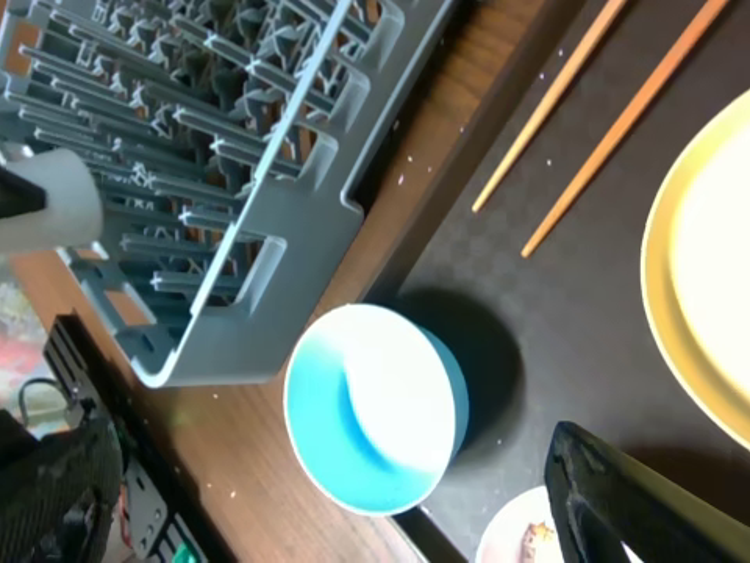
**Should you shift left or right to be lined up with the light blue bowl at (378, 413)?
A. right B. left**
A.

**Is the yellow plate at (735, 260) on the left or right of the gripper as seen in the photo?
A. left B. right**
B.

**Does the TCP fall short of the light blue bowl after 120 millimetres along its heading?
A. Yes B. No**
A.

**I'd like the distance from the camera to the yellow plate.
A. 71 millimetres B. 227 millimetres C. 127 millimetres D. 405 millimetres**
B.

